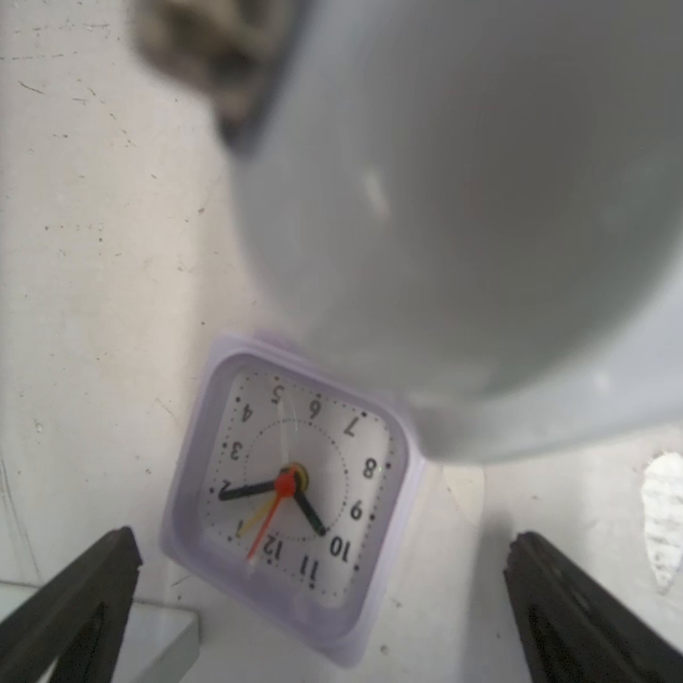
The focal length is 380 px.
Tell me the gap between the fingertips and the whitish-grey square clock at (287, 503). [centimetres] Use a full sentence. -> The gap from the gripper tips to the whitish-grey square clock at (287, 503) is around 1.5 centimeters.
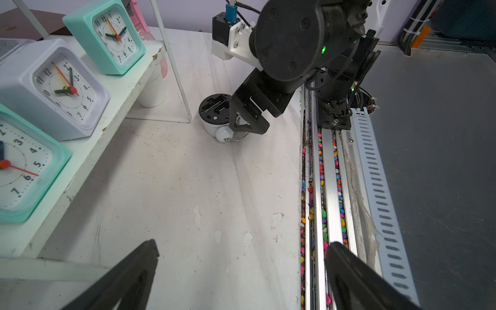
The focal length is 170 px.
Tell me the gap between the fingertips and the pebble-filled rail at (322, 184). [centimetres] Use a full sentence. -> The gap from the gripper tips to the pebble-filled rail at (322, 184) is around 27.6 centimeters.
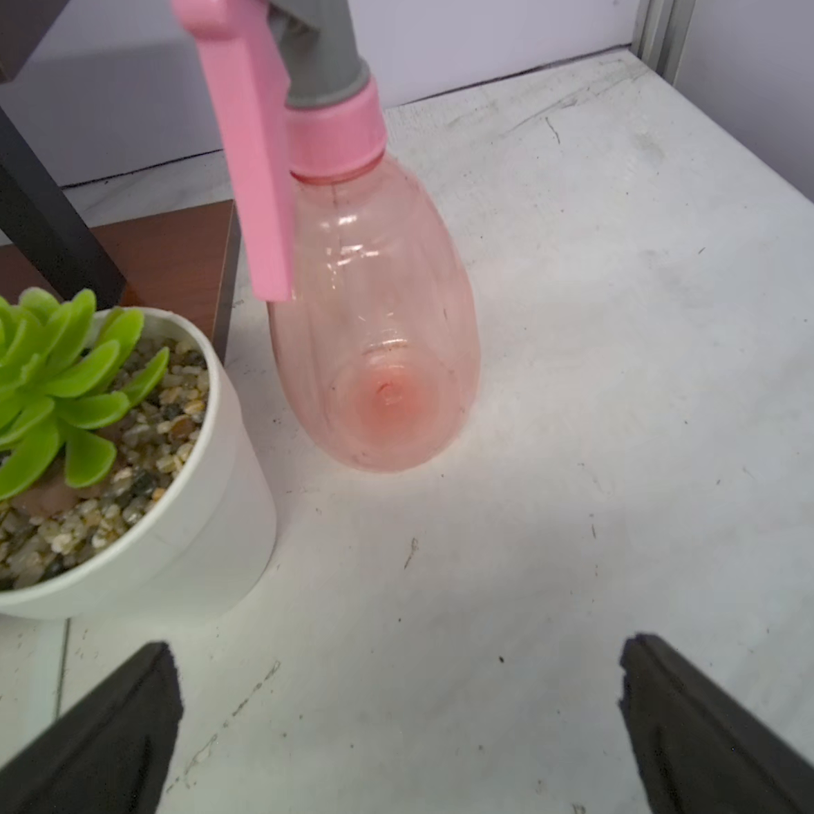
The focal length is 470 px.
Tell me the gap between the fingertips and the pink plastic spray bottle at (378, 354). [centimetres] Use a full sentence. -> The gap from the gripper tips to the pink plastic spray bottle at (378, 354) is around 9.1 centimeters.
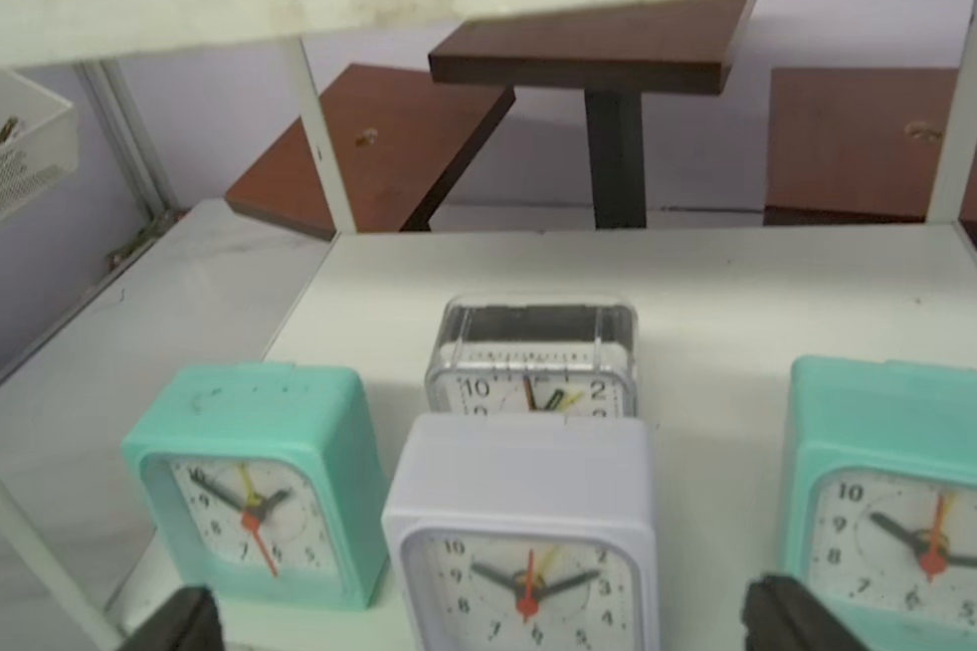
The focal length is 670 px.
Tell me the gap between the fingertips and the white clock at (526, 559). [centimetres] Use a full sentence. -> The gap from the gripper tips to the white clock at (526, 559) is around 6.5 centimeters.
